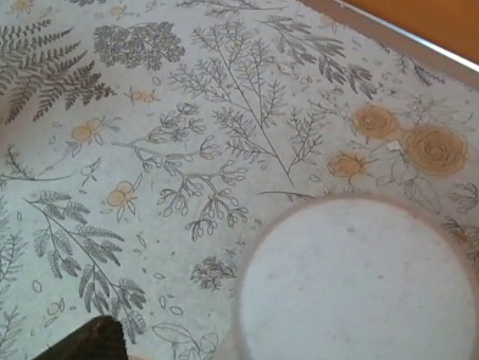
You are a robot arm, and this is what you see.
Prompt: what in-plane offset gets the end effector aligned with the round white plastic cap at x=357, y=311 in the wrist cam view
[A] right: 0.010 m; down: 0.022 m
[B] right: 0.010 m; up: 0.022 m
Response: B

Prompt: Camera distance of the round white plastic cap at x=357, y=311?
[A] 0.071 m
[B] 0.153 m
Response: A

